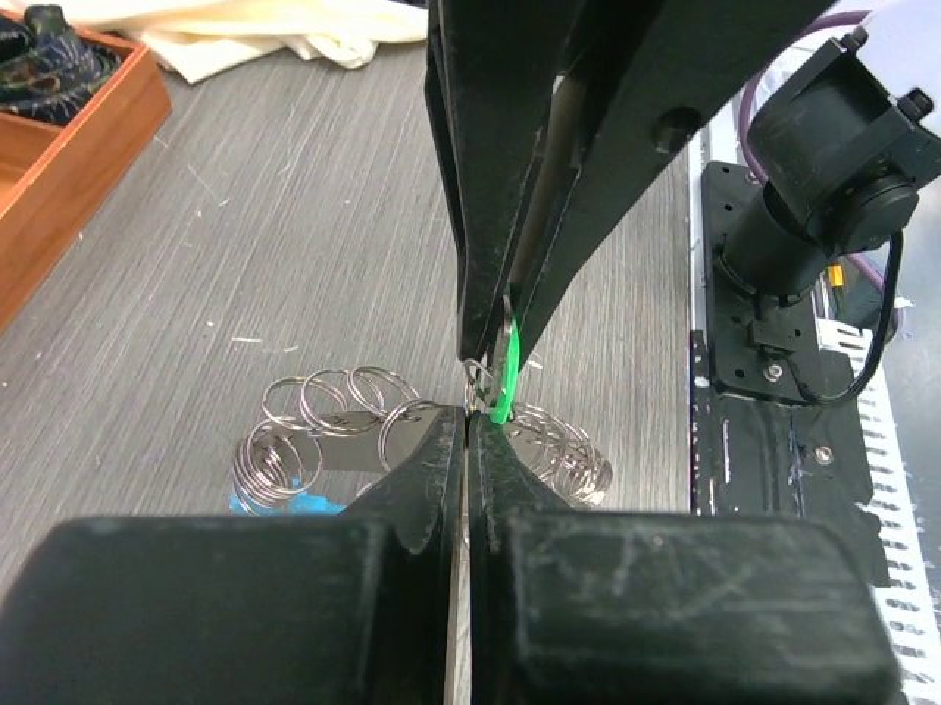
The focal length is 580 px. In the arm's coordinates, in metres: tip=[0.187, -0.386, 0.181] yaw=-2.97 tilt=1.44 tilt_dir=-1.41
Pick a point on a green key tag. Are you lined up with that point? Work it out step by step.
Green key tag: at (510, 373)
Going straight down, the gripper lands at: (438, 559)
Offset right in the picture ≈ 0.009 m
Offset up in the picture ≈ 0.000 m
Picture right, in the arm's axes = (cos(yaw), sin(yaw)) = (cos(-2.97), sin(-2.97)) = (-0.985, -0.171)
Picture up, in the arm's axes = (-sin(yaw), cos(yaw)) = (0.171, -0.985)
Move = offset right × picture right + offset up × picture up = 0.009 × (-0.985, -0.171) + 0.000 × (0.171, -0.985) = (-0.009, -0.002) m
Goal = tip + move = (0.187, -0.386) + (-0.009, -0.002) = (0.178, -0.388) m
Distance to move = √((-0.009)² + (-0.002)²) = 0.009 m
Lined up (within 0.02 m)? 0.009 < 0.02, so yes
